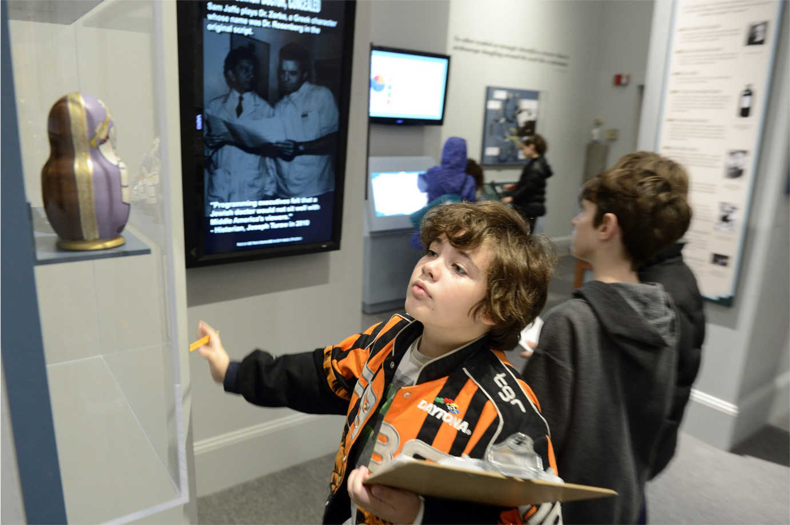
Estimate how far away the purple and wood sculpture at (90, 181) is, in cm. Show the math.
Edge pixels: (73, 92), (91, 251)
Real size ≈ 27.4 cm
Size in the image = √((91 − 73)² + (251 − 92)²) = 160 px
Focal length ≈ 560 px
Depth = focal length × real size ÷ size in the image = 560 × 27.4 ÷ 160 = 95.9 cm
